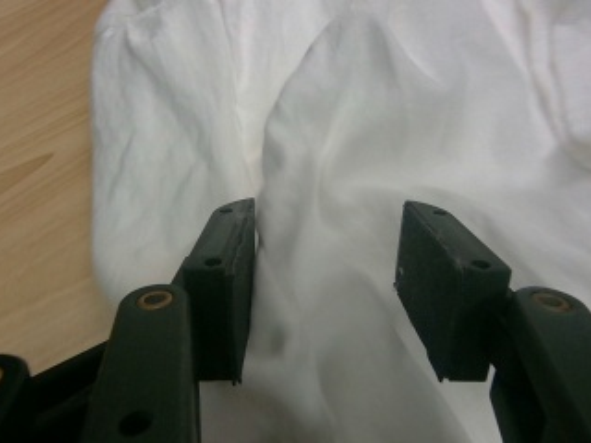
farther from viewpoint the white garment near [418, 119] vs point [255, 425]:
The white garment near [418, 119].
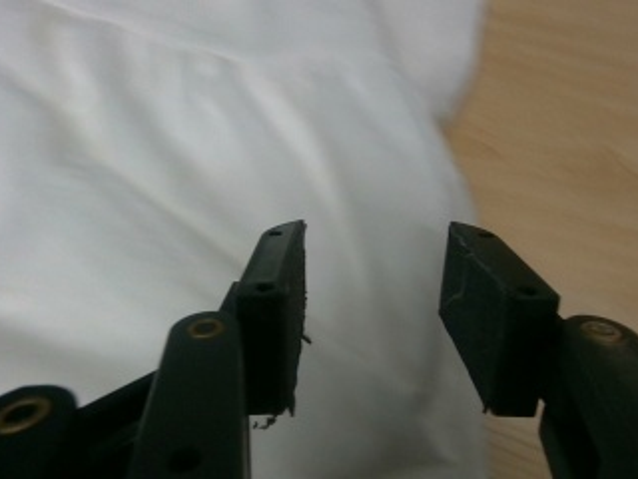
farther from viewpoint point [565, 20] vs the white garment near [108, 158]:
Point [565, 20].
